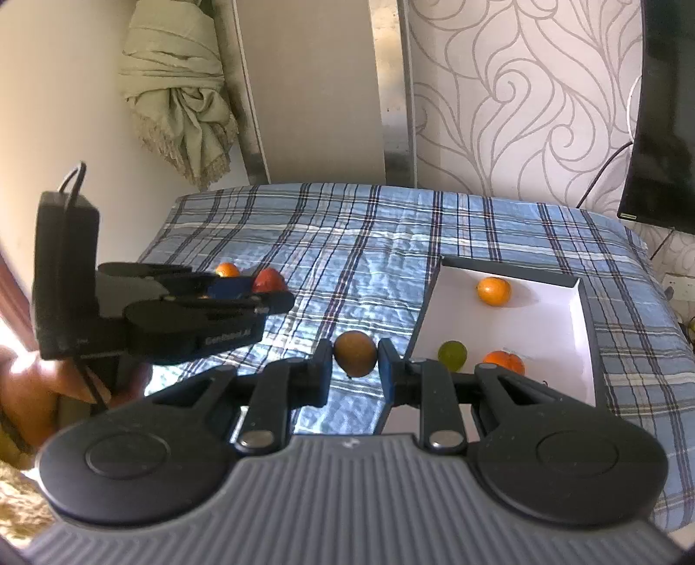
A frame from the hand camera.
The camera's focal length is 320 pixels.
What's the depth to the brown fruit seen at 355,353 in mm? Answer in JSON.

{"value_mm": 130}

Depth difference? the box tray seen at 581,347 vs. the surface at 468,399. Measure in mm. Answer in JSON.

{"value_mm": 170}

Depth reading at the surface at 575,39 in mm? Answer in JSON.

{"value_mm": 379}

